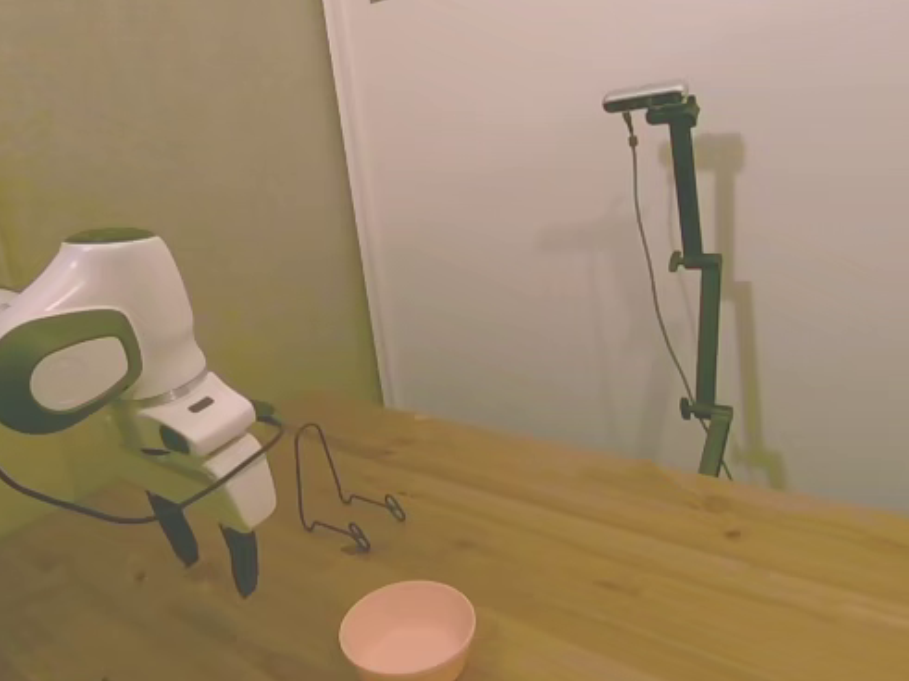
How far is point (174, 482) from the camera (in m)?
0.646
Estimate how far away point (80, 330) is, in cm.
51.5
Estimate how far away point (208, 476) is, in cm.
61.0
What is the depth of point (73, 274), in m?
0.537
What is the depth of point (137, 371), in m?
0.554
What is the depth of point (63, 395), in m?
0.511
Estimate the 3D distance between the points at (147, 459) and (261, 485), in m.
0.131
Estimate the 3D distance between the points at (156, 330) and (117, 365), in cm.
4.7
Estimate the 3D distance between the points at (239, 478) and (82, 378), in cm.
14.7
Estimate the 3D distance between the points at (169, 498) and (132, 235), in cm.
27.6
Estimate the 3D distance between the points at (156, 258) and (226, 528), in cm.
24.4
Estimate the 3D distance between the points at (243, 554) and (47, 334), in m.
0.274
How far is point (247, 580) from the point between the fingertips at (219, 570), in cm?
5.0
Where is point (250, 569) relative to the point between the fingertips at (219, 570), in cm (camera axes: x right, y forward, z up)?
3.9, -3.5, 1.4
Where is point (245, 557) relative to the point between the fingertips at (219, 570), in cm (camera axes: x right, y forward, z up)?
3.6, -4.6, 2.8
